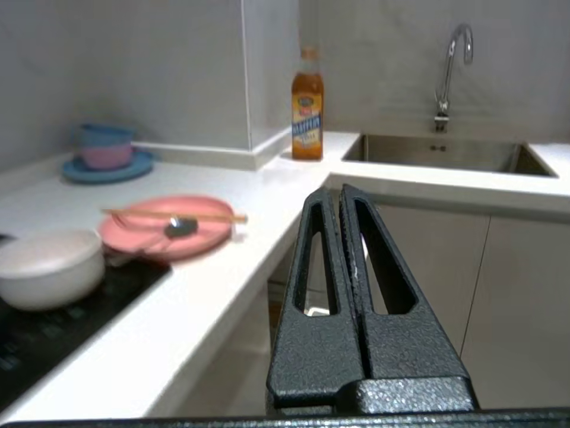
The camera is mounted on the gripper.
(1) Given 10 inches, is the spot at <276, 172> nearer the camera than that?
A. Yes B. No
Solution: B
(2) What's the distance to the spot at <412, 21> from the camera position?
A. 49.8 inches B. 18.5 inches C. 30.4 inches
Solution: A
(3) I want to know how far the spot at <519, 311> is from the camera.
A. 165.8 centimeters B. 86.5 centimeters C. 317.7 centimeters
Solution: B
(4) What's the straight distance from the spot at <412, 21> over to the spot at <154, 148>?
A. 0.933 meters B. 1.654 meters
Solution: A
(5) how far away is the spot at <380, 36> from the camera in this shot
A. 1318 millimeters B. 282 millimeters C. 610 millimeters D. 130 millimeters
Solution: A
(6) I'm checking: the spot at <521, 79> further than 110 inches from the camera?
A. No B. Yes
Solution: A
